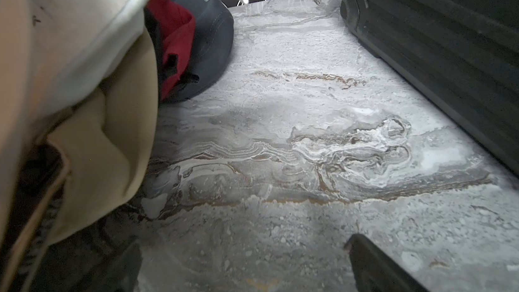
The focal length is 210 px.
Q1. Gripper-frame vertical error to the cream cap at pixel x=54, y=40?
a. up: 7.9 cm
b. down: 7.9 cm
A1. a

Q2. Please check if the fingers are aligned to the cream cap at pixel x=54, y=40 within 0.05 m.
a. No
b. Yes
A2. a

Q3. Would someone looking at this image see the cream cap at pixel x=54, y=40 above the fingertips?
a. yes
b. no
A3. a

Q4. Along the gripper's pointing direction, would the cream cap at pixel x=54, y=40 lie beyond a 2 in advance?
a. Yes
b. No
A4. b

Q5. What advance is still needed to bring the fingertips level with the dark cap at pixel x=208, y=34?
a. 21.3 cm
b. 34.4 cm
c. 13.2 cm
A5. a

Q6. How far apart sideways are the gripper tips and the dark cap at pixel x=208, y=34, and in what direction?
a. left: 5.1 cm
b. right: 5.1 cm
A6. a

